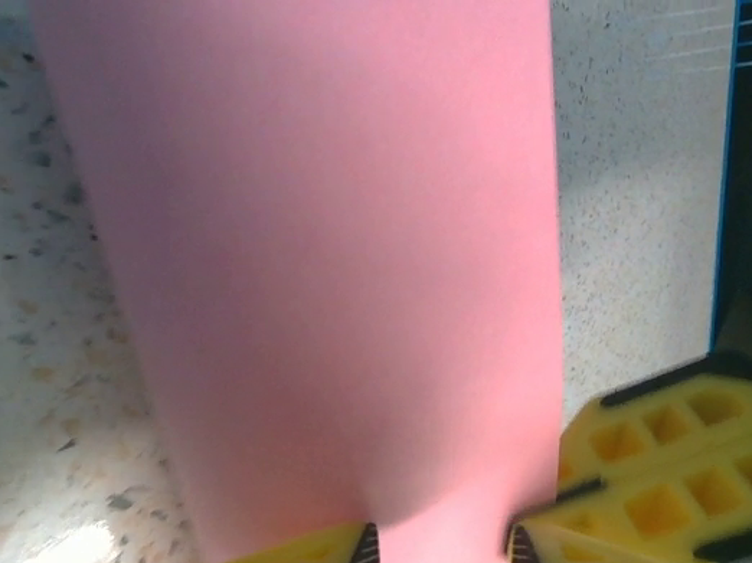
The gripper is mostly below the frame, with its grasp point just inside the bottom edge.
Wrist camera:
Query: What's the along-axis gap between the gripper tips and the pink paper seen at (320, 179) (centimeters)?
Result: Roughly 1.5cm
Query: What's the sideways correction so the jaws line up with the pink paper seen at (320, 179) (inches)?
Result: 0.7in left
